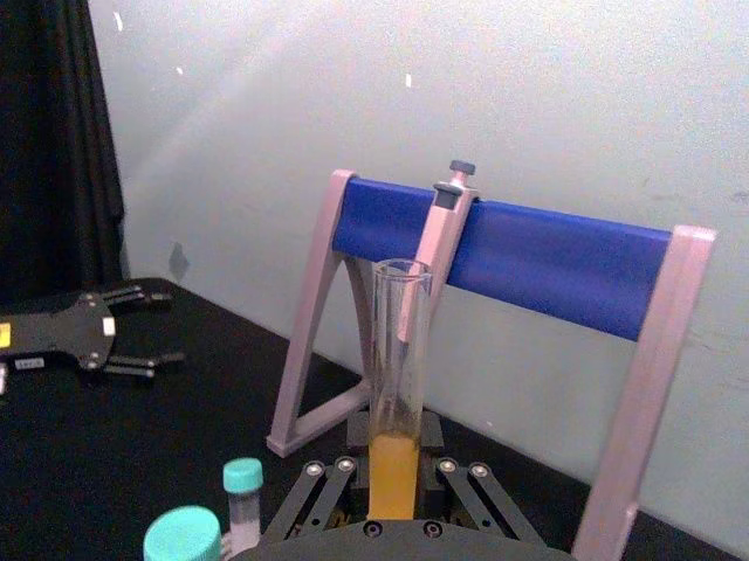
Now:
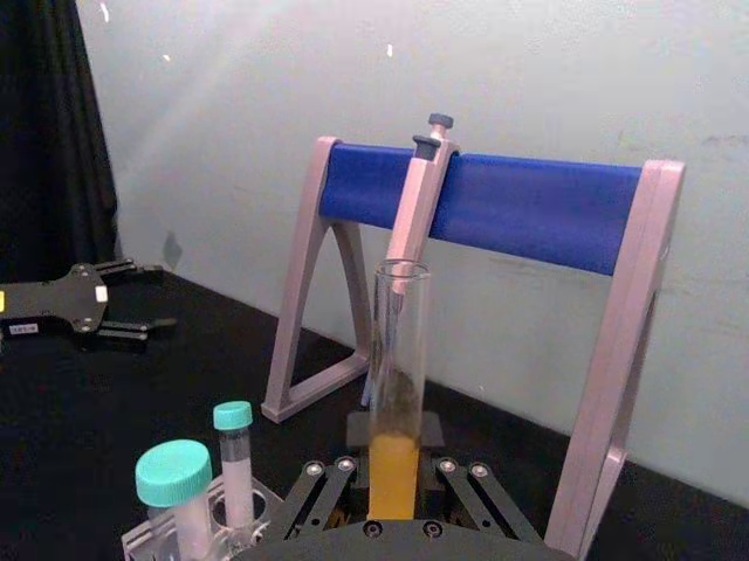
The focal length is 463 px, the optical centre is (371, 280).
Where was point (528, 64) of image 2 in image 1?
[552, 104]
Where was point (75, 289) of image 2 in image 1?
[82, 321]
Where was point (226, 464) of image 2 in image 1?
[235, 526]
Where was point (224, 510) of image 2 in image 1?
out of view
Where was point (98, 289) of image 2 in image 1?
[106, 321]
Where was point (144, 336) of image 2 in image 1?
[151, 372]
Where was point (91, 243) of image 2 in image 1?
[97, 256]
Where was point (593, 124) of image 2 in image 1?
[618, 169]
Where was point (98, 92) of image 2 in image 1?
[109, 100]
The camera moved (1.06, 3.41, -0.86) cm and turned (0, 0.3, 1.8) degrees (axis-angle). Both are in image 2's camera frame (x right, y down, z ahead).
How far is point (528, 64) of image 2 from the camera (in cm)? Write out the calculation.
Same point in image 1: (552, 104)
Lens distortion: small
Without the rotation = (552, 104) rotated by (0, -0.3, -1.8) degrees = (544, 99)
Disparity in y = 99 - 64 = 35 px
Pixels from centre = 99 - 280 = -181 px
Depth = (focal length * move down - pixels from centre * move ahead) / disparity = (463 * 3.41 - (-181) * (-0.86)) / 35 = (1578.83 - 155.66) / 35 = 1423.17 / 35 = 40.7 cm
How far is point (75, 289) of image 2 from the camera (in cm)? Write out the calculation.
Same point in image 1: (82, 321)
Lens distortion: small
Without the rotation = (82, 321) rotated by (0, -0.3, -1.8) degrees = (80, 330)
Disparity in y = 330 - 289 = 41 px
Pixels from centre = 330 - 280 = 50 px
Depth = (focal length * move down - pixels from centre * move ahead) / disparity = (463 * 3.41 - 50 * (-0.86)) / 41 = (1578.83 - (-43)) / 41 = 1621.83 / 41 = 39.6 cm
